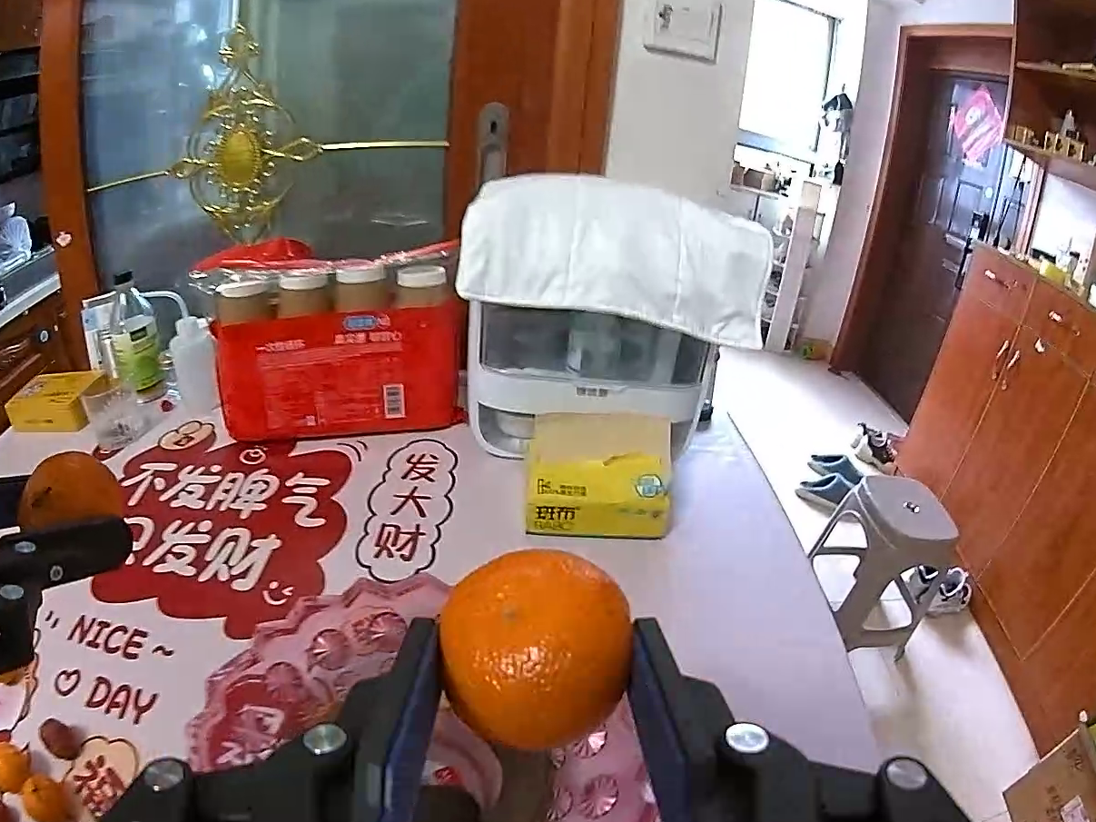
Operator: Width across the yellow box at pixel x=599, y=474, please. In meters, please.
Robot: 0.133 meters.
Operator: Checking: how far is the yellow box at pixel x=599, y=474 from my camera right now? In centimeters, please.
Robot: 50.7 centimeters.
